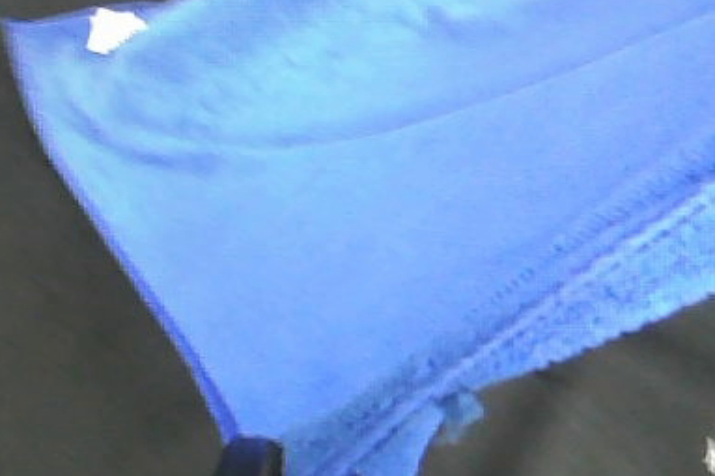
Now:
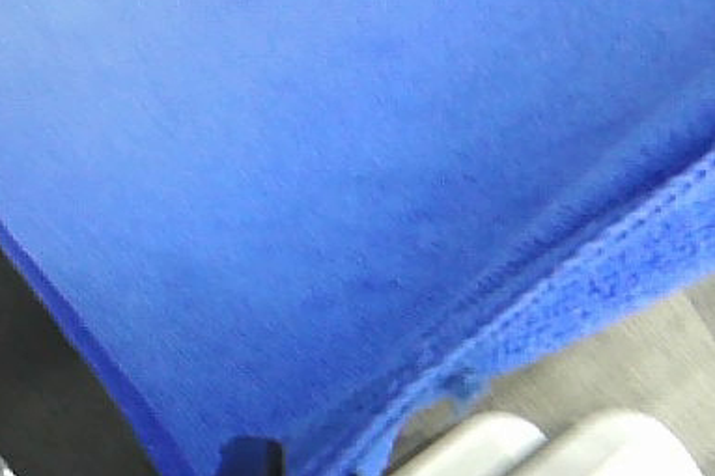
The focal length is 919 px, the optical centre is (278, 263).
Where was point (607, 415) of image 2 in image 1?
out of view
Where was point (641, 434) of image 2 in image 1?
out of view
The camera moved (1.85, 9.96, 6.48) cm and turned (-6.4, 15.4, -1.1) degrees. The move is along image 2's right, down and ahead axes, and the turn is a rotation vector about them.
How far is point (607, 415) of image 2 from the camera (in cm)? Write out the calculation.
Same point in image 1: out of view, so can't triangulate
Depth by eye ~ 67.2 cm
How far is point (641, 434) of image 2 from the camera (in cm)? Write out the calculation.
Same point in image 1: out of view, so can't triangulate
Depth by eye ~ 67.2 cm
